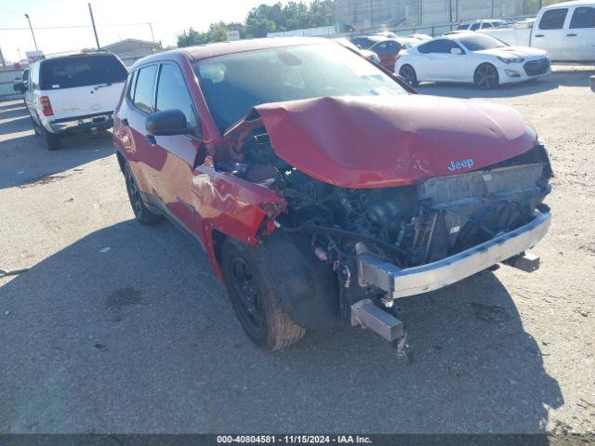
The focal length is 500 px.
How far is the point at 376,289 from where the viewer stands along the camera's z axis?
280cm

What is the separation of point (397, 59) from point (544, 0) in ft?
187

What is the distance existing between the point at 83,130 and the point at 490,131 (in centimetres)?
1062

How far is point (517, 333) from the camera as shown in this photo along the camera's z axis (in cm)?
329

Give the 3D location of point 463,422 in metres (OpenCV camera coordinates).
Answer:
(0.87, 1.05, 2.60)

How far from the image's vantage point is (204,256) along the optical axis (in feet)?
16.2

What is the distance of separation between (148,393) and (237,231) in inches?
45.2

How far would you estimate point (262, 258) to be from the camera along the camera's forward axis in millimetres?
2912

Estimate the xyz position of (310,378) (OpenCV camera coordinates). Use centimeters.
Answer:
(8, 96, 307)

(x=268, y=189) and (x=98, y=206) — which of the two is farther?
(x=98, y=206)

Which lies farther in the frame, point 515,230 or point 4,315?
point 4,315

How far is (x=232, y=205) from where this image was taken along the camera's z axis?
3.03 metres

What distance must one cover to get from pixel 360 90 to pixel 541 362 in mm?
2371

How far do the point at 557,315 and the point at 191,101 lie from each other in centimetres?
303

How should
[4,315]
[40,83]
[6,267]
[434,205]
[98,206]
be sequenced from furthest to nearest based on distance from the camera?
1. [40,83]
2. [98,206]
3. [6,267]
4. [4,315]
5. [434,205]

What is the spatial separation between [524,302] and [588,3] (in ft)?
47.2

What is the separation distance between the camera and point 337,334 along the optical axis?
3.46 metres

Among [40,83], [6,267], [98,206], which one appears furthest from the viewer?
[40,83]

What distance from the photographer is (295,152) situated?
280 cm

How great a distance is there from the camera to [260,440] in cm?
263

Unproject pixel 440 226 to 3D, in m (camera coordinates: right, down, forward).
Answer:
(0.78, 0.02, 2.71)

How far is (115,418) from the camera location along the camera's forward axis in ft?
9.44

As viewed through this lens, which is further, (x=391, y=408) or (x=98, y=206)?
(x=98, y=206)
